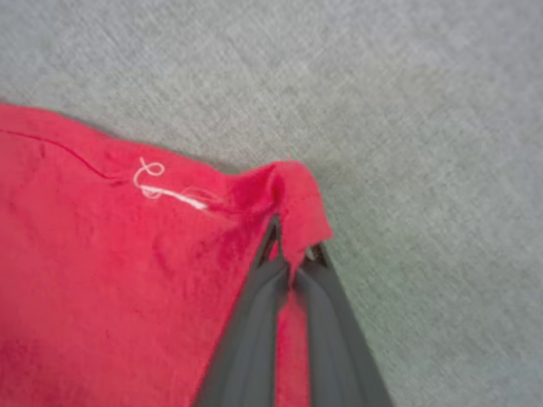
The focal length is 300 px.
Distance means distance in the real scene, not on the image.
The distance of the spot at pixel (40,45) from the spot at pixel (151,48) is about 4 centimetres.
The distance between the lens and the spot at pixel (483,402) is 13 centimetres.
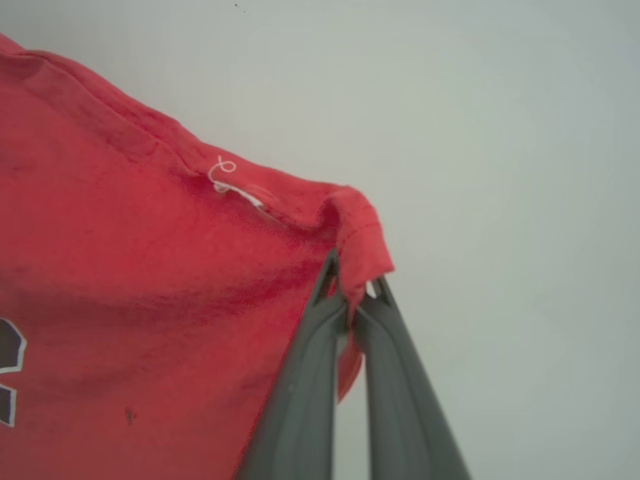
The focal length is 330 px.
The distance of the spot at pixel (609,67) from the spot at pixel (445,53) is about 11 centimetres.
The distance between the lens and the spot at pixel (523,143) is 20 centimetres.
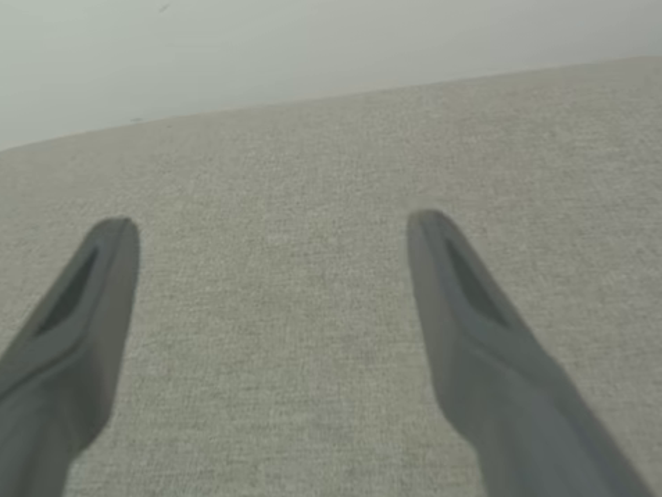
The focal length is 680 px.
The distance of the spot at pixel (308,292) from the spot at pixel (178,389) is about 7 centimetres.
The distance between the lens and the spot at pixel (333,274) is 31 centimetres.
